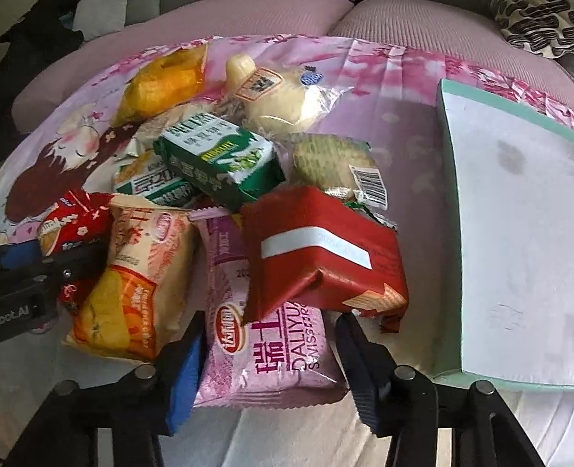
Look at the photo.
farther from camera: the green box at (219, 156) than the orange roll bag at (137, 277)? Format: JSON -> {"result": true}
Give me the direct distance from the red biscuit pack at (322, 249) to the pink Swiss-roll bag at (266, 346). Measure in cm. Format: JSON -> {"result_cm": 3.9}
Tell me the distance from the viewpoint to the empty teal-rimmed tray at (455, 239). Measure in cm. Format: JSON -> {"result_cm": 12.3}
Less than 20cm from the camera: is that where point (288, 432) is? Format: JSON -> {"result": true}
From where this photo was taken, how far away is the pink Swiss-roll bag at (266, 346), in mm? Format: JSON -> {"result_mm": 95}
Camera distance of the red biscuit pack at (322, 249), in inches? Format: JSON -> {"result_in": 3.7}
